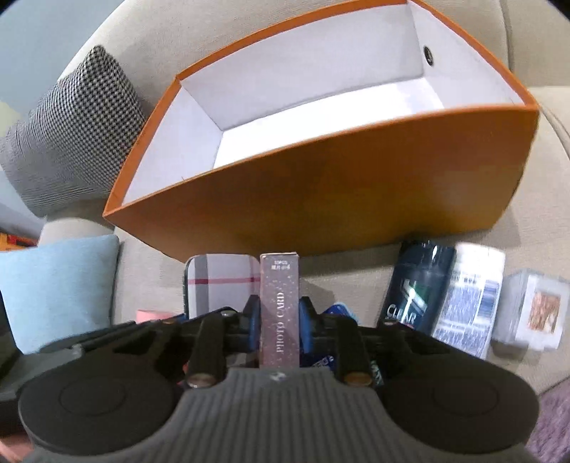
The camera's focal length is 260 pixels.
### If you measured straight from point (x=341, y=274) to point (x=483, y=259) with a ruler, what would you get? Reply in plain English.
approx 11 cm

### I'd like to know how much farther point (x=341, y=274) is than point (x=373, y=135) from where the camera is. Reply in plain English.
Looks like 10 cm.

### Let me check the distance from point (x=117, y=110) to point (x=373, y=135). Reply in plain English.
Roughly 32 cm in a straight line.

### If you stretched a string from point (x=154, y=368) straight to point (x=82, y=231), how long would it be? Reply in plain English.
I get 58 cm.

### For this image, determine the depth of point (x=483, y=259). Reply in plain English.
13 cm, roughly.

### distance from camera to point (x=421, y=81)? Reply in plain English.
About 23 cm.

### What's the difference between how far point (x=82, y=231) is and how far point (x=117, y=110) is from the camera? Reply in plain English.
19 cm.

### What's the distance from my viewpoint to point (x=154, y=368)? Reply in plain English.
Somewhere near 6 cm.

